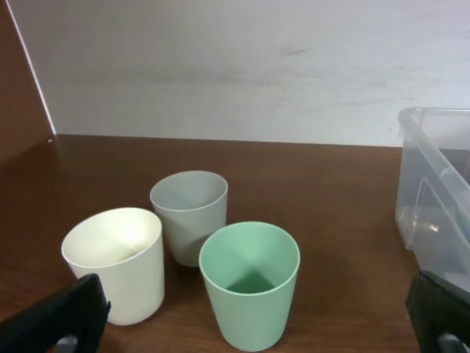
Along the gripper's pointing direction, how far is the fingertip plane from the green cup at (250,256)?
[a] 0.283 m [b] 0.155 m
b
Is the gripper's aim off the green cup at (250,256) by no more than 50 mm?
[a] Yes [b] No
b
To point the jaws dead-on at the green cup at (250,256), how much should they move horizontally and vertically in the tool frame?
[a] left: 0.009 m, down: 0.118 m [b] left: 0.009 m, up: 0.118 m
a
